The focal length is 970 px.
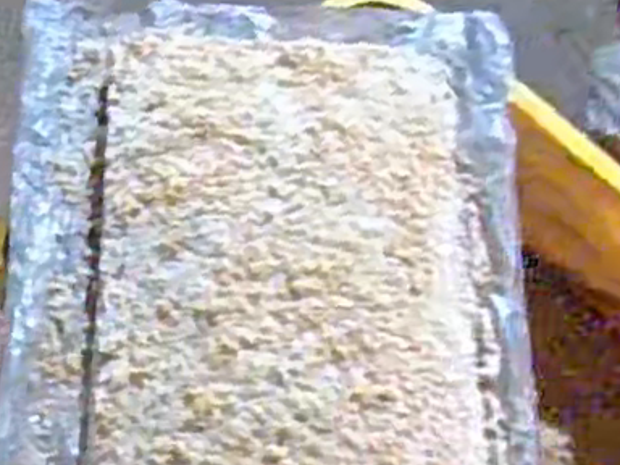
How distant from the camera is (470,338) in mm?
621

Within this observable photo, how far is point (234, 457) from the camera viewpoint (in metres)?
0.53

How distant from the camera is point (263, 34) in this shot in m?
0.71

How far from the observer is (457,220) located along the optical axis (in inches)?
26.06

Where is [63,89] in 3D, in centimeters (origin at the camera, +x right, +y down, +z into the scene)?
(-17.2, -10.1, 67.6)

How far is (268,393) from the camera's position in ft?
1.83

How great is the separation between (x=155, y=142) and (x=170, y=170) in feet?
0.08

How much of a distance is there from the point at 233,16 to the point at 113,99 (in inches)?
4.63

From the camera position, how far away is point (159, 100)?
661 mm

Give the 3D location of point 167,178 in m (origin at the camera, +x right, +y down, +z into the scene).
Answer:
(-0.092, -0.035, 0.628)

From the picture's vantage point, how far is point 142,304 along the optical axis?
57.9cm

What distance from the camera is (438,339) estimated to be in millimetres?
607

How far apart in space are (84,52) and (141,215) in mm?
159

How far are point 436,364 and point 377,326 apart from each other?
1.58 inches

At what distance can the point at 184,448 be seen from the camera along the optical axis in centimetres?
53.2

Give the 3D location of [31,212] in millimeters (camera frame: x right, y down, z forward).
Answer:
(-181, -15, 623)

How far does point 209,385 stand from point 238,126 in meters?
0.18

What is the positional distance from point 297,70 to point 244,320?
0.645 ft

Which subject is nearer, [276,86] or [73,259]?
[73,259]
